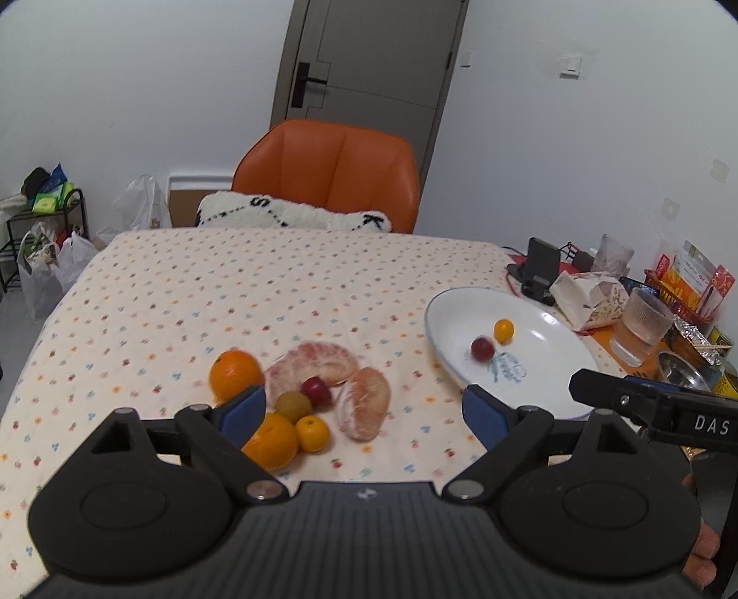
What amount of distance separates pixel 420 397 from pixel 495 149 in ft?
4.505

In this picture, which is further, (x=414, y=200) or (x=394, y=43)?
(x=394, y=43)

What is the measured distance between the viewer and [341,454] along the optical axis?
0.230 metres

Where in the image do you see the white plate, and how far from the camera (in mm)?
(549, 323), 384 mm

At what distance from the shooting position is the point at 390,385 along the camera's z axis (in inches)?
11.67

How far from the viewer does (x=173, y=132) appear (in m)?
1.314

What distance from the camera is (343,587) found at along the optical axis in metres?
0.037

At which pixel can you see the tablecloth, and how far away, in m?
(231, 295), 0.364 m

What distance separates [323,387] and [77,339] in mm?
253

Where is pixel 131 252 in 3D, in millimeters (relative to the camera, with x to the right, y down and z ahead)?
(-329, -78, 397)

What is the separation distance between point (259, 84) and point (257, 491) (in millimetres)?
1751

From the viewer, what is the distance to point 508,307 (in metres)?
0.402

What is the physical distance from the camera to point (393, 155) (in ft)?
2.620

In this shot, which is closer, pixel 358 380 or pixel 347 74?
pixel 358 380

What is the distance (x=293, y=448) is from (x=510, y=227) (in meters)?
1.308

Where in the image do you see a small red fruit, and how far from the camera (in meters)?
[317, 390], 0.252 meters

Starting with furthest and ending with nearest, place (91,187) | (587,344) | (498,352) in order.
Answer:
(91,187), (587,344), (498,352)

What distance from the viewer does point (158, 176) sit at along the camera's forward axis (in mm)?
1409

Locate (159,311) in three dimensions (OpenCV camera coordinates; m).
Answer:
(-0.216, 0.003, 0.313)

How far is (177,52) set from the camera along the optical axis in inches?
42.63
